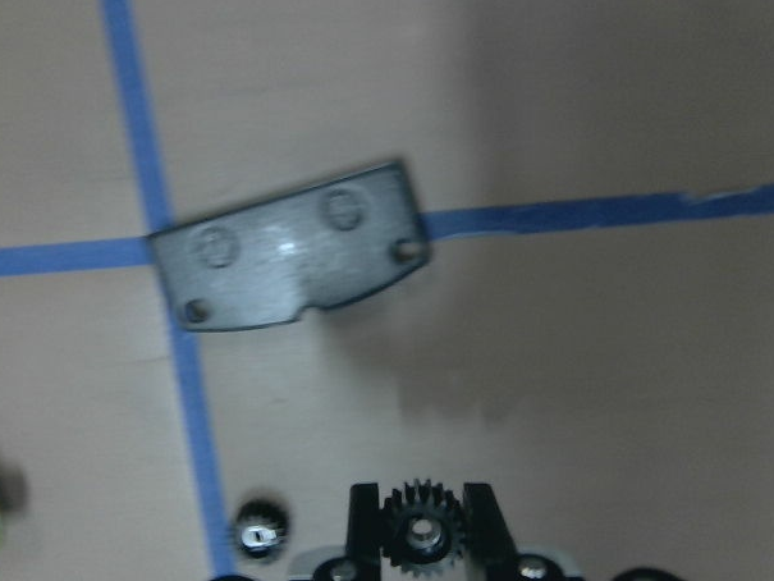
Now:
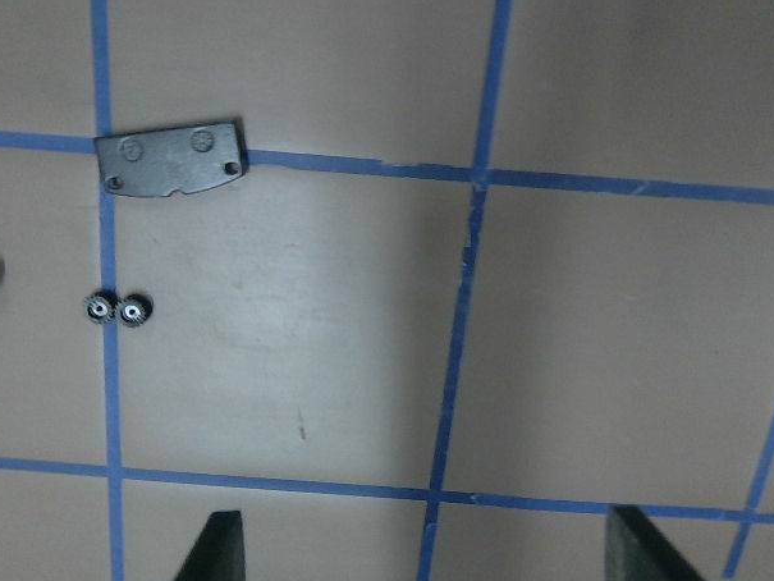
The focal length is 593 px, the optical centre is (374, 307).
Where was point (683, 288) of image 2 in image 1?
out of view
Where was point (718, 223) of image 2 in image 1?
out of view
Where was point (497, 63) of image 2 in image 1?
out of view
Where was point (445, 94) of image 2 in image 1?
out of view
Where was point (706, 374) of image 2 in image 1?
out of view
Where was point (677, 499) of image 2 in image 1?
out of view
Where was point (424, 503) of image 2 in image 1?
out of view
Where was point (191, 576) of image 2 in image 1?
on the gripper
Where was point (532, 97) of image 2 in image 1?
out of view
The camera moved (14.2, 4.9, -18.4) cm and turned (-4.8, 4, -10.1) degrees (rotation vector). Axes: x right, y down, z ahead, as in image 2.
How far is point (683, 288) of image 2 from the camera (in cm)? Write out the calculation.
In image 1: out of view, so can't triangulate
Depth: about 40.2 cm
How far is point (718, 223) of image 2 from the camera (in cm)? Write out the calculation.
In image 1: out of view, so can't triangulate
Depth: about 38.9 cm
